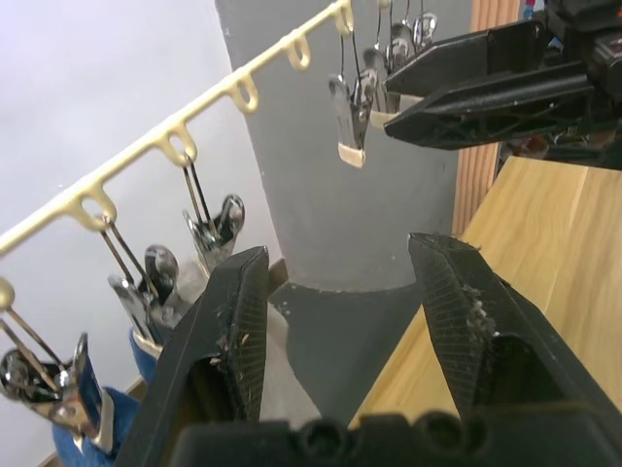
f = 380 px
How far away does the point at (x=533, y=194) sit from the point where this was shot? A rough figure will do. Spell it out.
four hundred seventy-seven millimetres
Compare the depth of the point at (x=481, y=58) and the point at (x=566, y=308); which is closer to the camera?
the point at (x=481, y=58)
Range to the point at (x=511, y=235)? A rough figure will do. Spell it out.
four hundred twenty-three millimetres
depth of the point at (x=550, y=95)
A rough figure will do. Spell it out.
one hundred twenty-two millimetres
Report the depth value at the point at (x=535, y=260). A rough figure will do. Spell it out.
three hundred eighty-nine millimetres
Work out how far the point at (x=573, y=227) is from the camera's viewpoint. A rough figure will do. Spell it out.
four hundred nineteen millimetres
how far apart the point at (x=535, y=260) and the point at (x=481, y=58)
A rough figure will do. Spell it out.
two hundred seventy-nine millimetres
